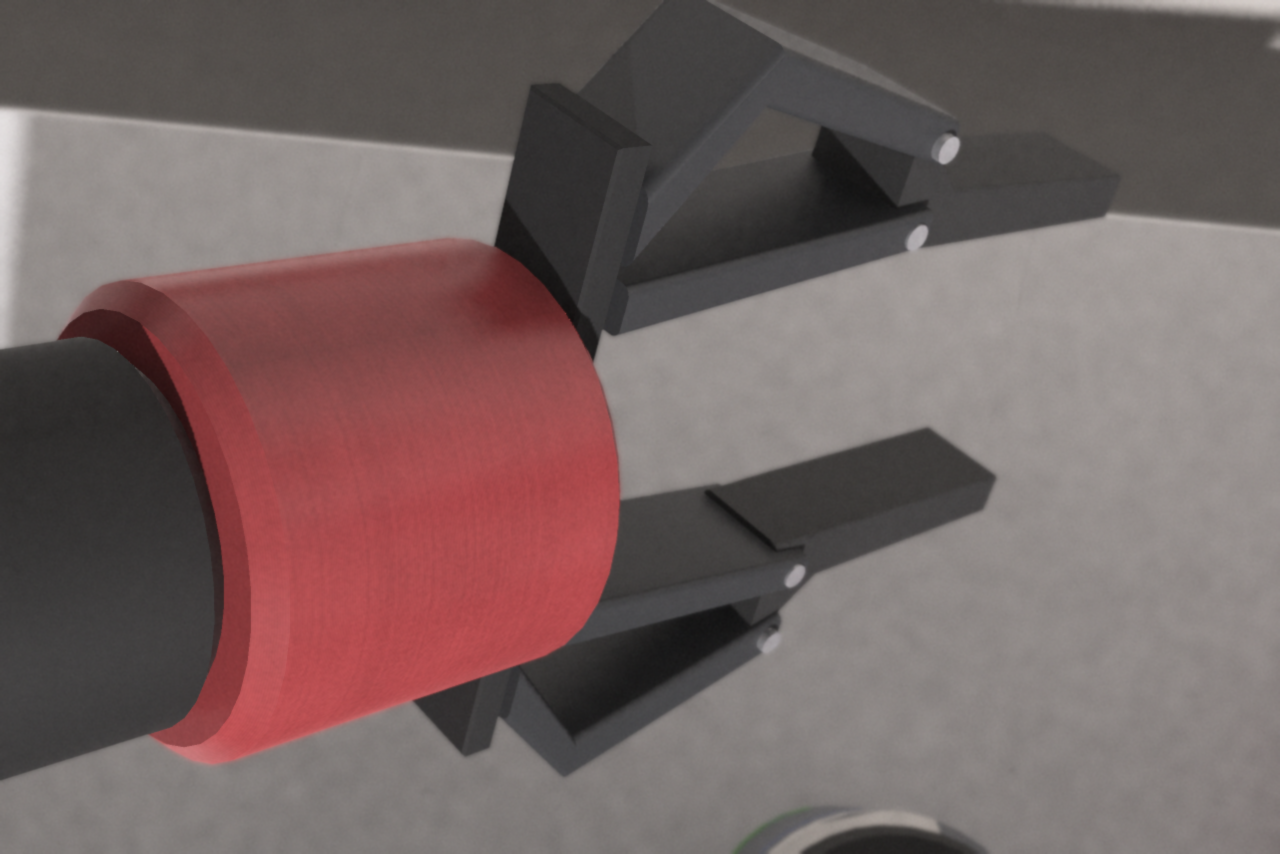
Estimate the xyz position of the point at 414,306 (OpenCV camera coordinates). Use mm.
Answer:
(-28, -15, 225)

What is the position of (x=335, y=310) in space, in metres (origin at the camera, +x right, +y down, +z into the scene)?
(-0.037, -0.014, 0.219)

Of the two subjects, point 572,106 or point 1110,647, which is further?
point 1110,647

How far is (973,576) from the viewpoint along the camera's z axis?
0.579 metres

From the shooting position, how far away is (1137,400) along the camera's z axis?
23.26 inches

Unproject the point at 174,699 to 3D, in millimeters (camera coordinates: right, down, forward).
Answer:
(-54, 32, 207)

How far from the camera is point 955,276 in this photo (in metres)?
0.599

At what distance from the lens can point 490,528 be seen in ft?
0.726

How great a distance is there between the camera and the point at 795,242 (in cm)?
26.1

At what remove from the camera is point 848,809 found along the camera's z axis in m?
0.479

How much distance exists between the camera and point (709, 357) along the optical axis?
1.947 ft

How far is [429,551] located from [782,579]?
0.354 feet

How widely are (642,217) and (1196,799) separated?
1.315ft

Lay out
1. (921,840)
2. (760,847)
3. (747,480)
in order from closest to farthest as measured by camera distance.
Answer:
(747,480)
(921,840)
(760,847)

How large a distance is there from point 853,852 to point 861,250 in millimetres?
195

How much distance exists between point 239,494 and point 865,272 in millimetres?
420

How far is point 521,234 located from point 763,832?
319mm

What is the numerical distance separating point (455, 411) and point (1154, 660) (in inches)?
16.10

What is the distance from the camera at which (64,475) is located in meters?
0.193

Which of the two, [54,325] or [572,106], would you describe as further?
[54,325]

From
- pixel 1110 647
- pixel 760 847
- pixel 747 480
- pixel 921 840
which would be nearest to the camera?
pixel 747 480

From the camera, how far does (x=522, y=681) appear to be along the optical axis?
0.276m

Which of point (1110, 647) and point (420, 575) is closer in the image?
point (420, 575)
